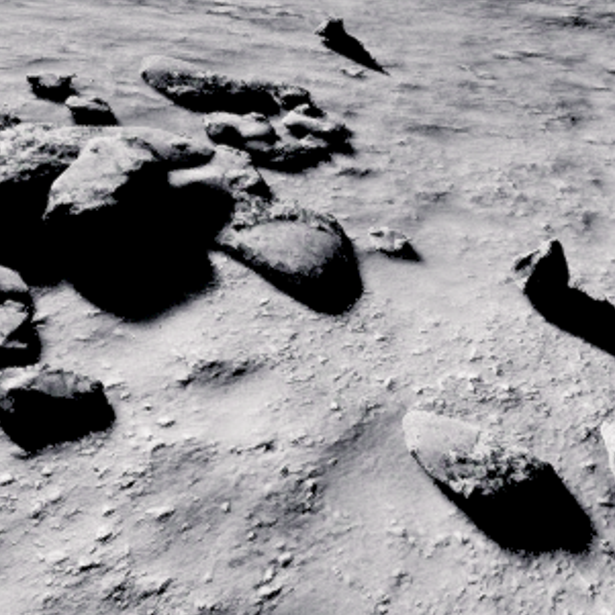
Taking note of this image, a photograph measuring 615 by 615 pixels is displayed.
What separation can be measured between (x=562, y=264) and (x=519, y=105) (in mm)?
6690

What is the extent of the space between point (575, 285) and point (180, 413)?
469 cm

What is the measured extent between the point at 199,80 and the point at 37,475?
686cm

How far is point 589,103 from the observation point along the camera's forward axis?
41.9ft

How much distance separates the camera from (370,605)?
13.2 feet

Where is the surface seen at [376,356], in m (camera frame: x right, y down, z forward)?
(0.62, 0.39, 5.73)

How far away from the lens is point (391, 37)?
14091 millimetres

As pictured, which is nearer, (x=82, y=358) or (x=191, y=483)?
(x=191, y=483)

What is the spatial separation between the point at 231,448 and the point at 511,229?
4.97 m

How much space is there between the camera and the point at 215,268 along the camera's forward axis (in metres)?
6.45

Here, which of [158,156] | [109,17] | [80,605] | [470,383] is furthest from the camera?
[109,17]

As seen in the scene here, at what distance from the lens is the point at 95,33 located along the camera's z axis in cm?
1114

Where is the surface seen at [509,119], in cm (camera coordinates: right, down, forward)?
(375, -349, 1137)

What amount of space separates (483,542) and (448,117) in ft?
27.1

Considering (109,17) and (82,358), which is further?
(109,17)

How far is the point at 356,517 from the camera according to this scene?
174 inches

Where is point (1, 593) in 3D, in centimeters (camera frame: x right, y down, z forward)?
(-155, 143, 388)

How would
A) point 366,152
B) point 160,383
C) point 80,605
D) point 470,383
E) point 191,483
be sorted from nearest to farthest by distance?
point 80,605 < point 191,483 < point 160,383 < point 470,383 < point 366,152

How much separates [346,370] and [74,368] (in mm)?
2042

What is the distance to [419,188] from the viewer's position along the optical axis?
863 centimetres

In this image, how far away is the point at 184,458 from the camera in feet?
15.1

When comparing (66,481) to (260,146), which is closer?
(66,481)

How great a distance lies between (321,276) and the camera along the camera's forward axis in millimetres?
6337
